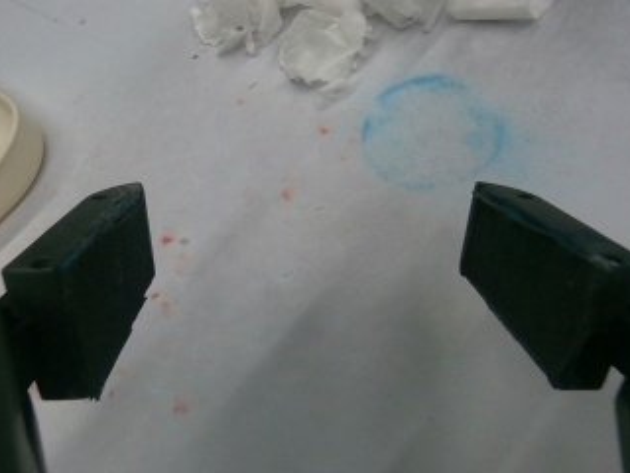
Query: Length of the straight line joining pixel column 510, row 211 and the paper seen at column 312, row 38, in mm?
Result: Around 135 mm.
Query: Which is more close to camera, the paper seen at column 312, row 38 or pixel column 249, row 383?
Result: Pixel column 249, row 383 is nearer.
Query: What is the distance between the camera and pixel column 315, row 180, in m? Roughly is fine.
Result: The depth is 0.15 m.
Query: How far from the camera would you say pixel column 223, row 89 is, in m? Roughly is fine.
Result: I'd estimate 0.18 m.
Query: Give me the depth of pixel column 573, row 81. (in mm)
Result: Close to 143 mm.
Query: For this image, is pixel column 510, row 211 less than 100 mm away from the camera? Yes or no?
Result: yes
